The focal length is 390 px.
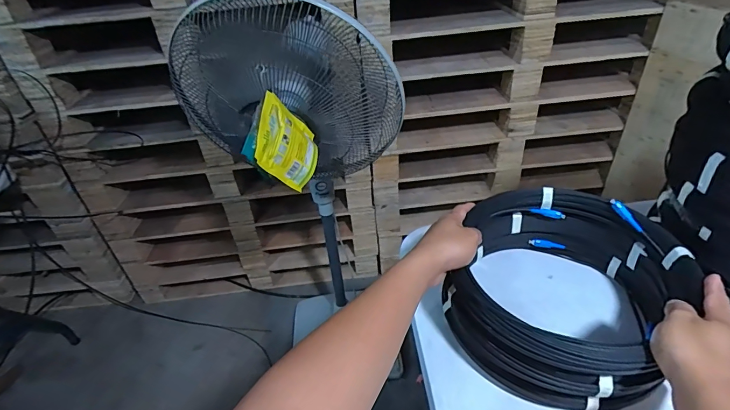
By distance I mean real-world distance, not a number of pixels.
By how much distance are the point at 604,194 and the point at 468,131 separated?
1.873ft

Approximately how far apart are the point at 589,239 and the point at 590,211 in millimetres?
52

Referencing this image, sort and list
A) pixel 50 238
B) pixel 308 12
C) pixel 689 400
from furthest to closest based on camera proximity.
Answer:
pixel 50 238
pixel 308 12
pixel 689 400

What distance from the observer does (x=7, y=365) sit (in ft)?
4.227

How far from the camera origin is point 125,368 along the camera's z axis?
1399 mm

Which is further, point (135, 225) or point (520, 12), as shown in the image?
point (135, 225)

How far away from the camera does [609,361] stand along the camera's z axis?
0.384 m

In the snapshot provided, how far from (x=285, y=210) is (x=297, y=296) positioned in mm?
419

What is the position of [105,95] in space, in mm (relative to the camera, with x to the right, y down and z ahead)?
(-831, -351, 1255)

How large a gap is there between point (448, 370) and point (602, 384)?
0.172 metres

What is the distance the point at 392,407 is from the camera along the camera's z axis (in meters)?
1.120

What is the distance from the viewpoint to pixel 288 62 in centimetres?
76.8

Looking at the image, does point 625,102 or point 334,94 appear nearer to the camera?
point 334,94

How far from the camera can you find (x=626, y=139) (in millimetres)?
1298

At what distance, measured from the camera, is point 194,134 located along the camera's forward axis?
46.68 inches

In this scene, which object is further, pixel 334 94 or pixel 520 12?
pixel 520 12

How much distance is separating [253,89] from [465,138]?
2.644 ft

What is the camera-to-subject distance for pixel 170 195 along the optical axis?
136.7 centimetres

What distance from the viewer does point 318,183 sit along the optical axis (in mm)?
1017

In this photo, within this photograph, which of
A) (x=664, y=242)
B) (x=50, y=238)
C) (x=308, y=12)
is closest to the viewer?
(x=664, y=242)

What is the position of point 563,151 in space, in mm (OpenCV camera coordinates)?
(698, -188, 1376)

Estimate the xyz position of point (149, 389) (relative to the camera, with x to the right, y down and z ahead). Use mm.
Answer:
(-746, 638, 1353)

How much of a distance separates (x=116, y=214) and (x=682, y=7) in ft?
5.969
